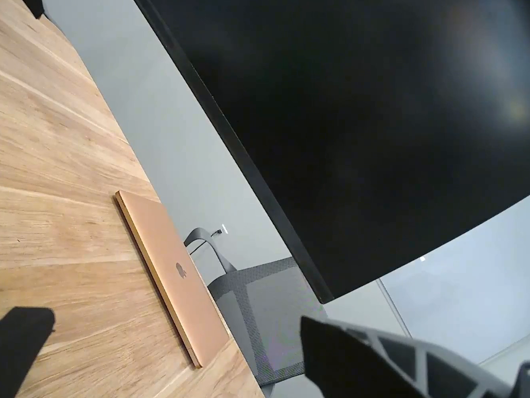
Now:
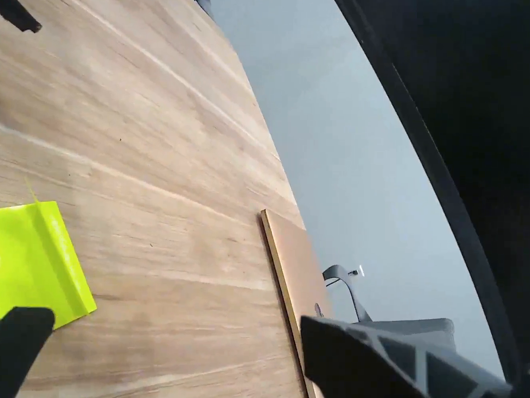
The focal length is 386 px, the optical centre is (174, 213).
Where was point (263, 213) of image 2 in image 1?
[117, 194]
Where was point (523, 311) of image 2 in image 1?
[311, 236]
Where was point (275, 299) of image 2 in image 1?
[139, 266]
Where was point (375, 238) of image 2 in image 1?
[231, 198]
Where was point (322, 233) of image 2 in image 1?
[178, 201]
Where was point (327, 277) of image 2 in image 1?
[190, 240]
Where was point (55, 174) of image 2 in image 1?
out of view
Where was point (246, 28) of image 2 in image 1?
[84, 13]
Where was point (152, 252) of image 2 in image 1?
[21, 246]
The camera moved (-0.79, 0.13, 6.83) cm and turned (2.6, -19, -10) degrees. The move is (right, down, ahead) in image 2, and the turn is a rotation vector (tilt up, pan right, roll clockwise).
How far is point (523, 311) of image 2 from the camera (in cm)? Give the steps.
Match in image 1: (311, 236)
Lens distortion: too large to triangulate
Depth ≈ 22.1 cm
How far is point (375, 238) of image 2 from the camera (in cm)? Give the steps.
Match in image 1: (231, 198)
Lens distortion: too large to triangulate
Depth ≈ 228.2 cm
